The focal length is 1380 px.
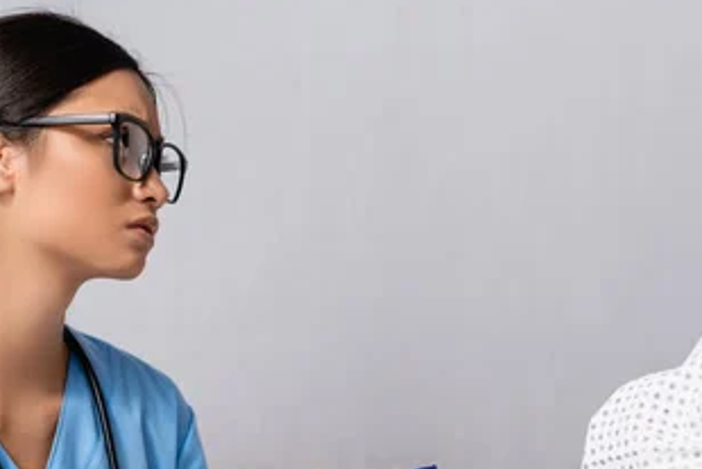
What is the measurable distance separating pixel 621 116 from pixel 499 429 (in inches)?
27.6

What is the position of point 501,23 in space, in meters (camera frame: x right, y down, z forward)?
(0.31, -0.43, 2.83)

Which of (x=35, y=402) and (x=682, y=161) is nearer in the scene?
(x=35, y=402)

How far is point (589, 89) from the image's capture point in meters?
2.86

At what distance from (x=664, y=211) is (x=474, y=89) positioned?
485mm

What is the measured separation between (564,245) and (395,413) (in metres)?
0.50

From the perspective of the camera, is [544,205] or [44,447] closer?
[44,447]

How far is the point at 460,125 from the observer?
279 cm

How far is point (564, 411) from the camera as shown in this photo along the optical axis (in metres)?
2.82

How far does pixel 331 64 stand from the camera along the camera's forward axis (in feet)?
8.88

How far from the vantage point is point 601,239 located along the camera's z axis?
9.37 feet

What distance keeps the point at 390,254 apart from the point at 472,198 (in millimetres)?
209

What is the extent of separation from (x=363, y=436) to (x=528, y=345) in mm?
401

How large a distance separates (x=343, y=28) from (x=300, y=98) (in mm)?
166

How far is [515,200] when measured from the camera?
282 cm

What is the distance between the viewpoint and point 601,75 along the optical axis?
287 centimetres

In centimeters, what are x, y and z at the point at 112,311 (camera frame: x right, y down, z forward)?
(-44, 14, 259)

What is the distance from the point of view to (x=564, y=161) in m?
2.84

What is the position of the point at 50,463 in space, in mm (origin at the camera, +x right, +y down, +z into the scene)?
(-323, 248, 1524)

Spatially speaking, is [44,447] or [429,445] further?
[429,445]

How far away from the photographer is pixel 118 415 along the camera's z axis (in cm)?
163
